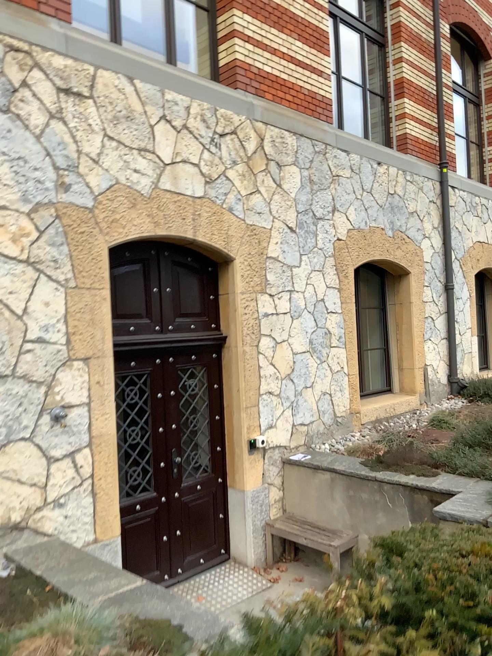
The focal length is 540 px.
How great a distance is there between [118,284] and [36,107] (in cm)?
138

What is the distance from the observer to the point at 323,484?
16.4 ft

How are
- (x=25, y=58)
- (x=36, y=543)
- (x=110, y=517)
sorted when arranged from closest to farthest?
(x=36, y=543) < (x=25, y=58) < (x=110, y=517)

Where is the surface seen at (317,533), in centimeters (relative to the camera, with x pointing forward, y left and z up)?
(482, -65, -188)

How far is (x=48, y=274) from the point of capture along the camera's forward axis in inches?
146

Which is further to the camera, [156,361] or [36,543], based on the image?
[156,361]

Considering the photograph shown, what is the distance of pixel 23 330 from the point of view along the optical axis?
141 inches

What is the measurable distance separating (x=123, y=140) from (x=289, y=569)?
150 inches

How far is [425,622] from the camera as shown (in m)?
1.24

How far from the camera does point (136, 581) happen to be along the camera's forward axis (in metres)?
2.92

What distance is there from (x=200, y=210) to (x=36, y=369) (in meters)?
1.95

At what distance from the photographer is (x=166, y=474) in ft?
15.5

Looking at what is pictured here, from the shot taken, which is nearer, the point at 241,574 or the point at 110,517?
the point at 110,517

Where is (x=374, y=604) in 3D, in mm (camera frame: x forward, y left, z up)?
(1282, -305, -669)

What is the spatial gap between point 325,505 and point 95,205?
3.27 meters

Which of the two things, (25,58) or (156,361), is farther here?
(156,361)

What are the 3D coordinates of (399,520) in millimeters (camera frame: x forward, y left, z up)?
(4414, -1257, -1618)

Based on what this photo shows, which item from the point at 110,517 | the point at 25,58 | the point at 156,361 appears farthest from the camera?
the point at 156,361

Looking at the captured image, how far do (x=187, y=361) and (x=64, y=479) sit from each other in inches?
61.8

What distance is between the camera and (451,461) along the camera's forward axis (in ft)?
15.1

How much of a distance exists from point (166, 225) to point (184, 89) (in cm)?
117

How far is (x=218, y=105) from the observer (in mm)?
4875

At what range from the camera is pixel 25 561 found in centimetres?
315
